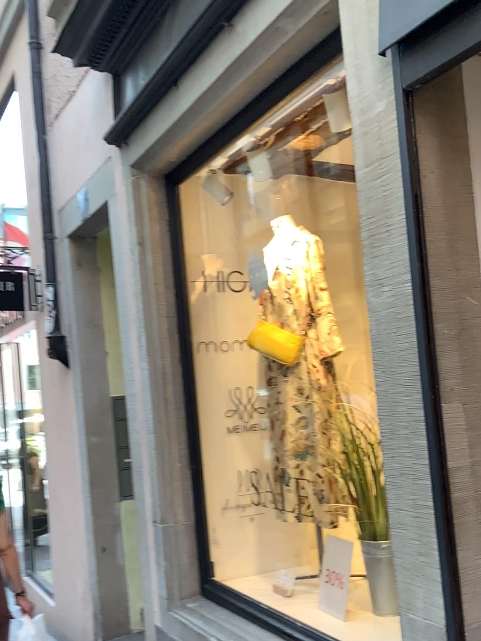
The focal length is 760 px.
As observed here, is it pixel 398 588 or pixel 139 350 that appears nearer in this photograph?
pixel 398 588

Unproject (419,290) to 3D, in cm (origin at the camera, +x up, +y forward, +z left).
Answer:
(7, 179, -42)

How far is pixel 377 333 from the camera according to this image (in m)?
1.93

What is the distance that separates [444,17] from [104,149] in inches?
106

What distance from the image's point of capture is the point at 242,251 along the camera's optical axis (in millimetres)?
3785

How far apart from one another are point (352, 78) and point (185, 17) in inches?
49.6

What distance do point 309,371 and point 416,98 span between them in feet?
5.38

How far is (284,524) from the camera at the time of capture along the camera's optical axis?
147 inches

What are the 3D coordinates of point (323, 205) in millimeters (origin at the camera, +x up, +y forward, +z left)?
(669, 4455, -488)

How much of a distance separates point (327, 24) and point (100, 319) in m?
3.01

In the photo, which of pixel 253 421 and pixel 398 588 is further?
pixel 253 421

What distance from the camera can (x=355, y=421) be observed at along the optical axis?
3.05 metres

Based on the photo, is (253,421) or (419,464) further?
(253,421)

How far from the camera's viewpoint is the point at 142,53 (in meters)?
3.39

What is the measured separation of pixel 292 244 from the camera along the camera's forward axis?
3.43 m

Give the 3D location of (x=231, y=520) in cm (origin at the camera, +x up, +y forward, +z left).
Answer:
(-99, 370, 4)

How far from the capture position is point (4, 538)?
3.44 m

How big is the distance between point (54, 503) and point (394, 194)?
147 inches

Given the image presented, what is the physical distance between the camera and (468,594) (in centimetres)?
176

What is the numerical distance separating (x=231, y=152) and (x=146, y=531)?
180 cm

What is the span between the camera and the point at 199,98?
9.48 ft
